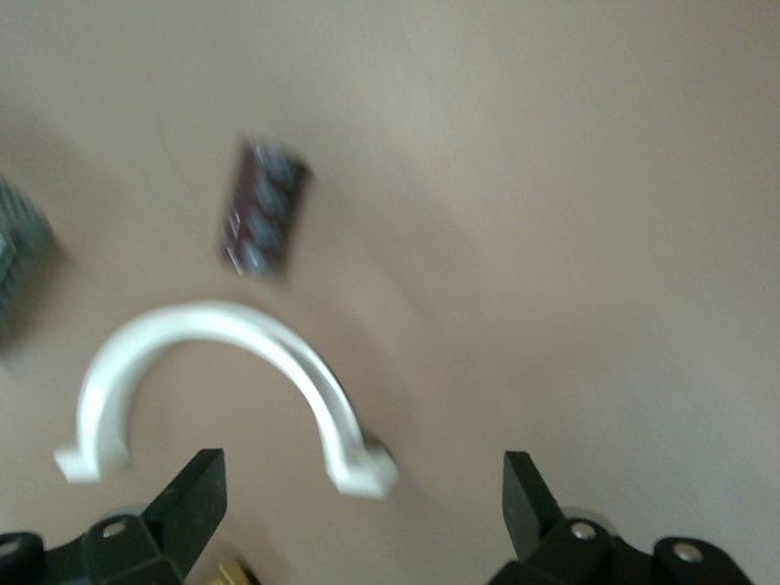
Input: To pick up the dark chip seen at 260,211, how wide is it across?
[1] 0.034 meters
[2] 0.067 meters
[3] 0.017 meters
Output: 1
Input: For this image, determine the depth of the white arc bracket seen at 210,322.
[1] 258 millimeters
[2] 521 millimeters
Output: 1
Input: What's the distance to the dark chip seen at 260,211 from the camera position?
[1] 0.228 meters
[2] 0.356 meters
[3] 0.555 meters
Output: 1
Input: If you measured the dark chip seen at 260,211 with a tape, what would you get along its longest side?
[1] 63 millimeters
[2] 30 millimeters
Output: 1
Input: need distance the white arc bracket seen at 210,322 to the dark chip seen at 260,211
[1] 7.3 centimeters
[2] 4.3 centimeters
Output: 1
